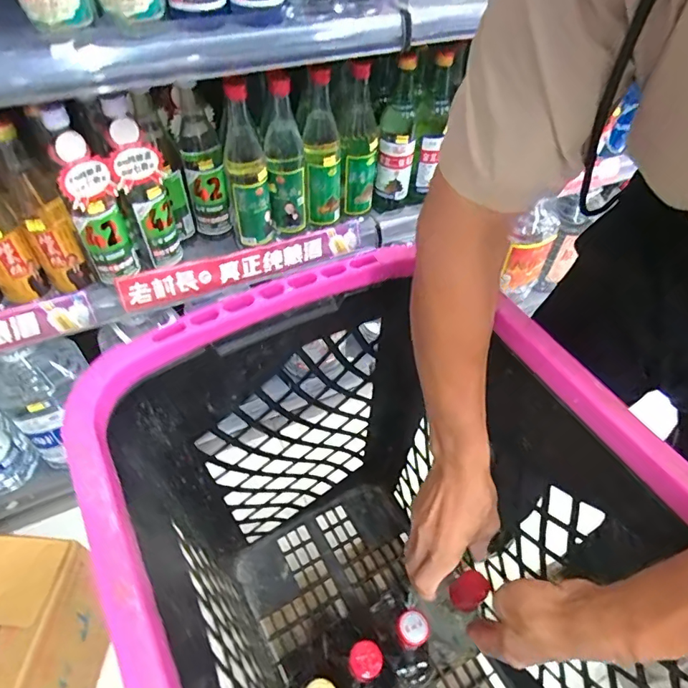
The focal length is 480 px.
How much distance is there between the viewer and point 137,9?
19.77 inches

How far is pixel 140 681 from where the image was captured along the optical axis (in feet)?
0.82

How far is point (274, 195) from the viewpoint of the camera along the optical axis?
2.466 ft

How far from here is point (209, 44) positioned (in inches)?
21.67

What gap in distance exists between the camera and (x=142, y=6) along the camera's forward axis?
1.650 ft

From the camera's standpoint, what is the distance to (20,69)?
477 mm

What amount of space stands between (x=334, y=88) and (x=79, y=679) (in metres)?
1.01

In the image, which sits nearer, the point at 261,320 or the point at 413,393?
the point at 261,320

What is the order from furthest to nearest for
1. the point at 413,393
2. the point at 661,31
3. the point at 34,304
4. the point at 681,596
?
the point at 34,304
the point at 413,393
the point at 681,596
the point at 661,31

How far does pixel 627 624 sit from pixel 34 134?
761 mm

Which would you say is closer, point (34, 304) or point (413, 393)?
point (413, 393)

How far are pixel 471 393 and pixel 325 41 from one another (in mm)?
486

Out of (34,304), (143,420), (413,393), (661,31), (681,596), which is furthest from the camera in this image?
(34,304)

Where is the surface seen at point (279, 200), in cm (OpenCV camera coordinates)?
(-10.2, -22.8, 76.1)

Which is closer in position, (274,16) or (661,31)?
(661,31)

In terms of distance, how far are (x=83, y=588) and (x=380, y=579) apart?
47.9cm

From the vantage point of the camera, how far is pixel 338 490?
2.488 ft

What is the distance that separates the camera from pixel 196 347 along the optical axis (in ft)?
1.35

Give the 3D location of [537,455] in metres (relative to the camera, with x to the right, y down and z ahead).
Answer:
(0.183, 0.105, 0.451)

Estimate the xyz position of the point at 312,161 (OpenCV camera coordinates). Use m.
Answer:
(-0.051, -0.293, 0.770)

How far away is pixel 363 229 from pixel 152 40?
44.4 cm

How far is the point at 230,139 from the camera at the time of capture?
0.67 meters

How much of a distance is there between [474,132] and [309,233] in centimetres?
55.5
